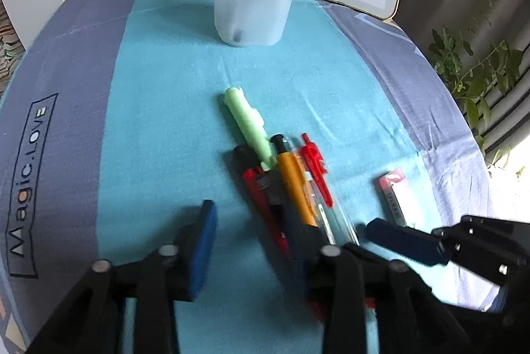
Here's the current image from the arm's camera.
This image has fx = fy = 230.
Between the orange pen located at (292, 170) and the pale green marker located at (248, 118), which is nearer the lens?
orange pen

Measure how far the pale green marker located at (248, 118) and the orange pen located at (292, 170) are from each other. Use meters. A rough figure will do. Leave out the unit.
0.05

